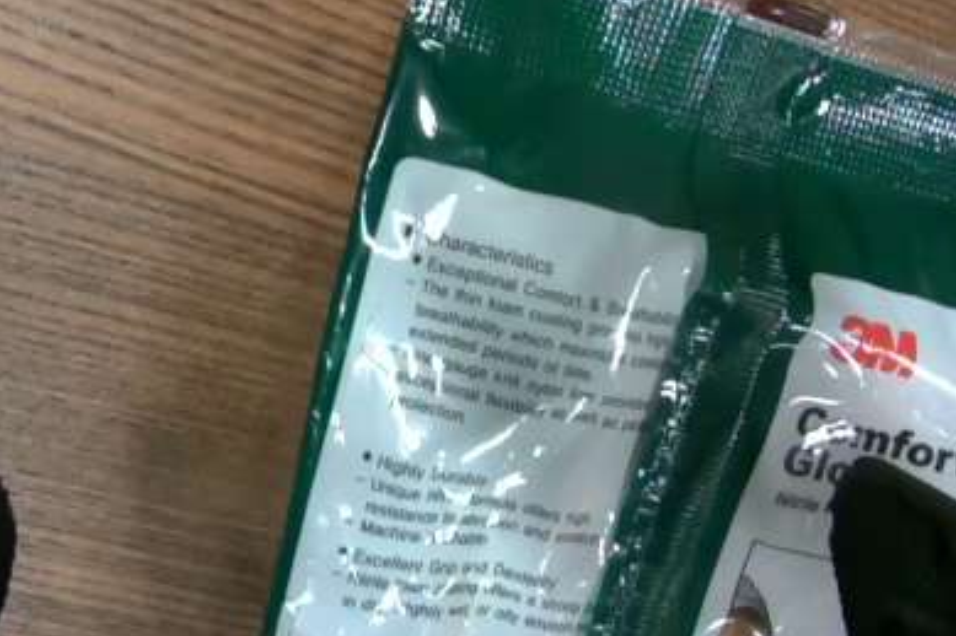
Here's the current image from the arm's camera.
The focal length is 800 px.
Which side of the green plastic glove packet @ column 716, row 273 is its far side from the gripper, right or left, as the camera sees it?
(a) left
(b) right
b
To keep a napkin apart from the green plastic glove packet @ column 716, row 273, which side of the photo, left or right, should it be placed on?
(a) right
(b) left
b
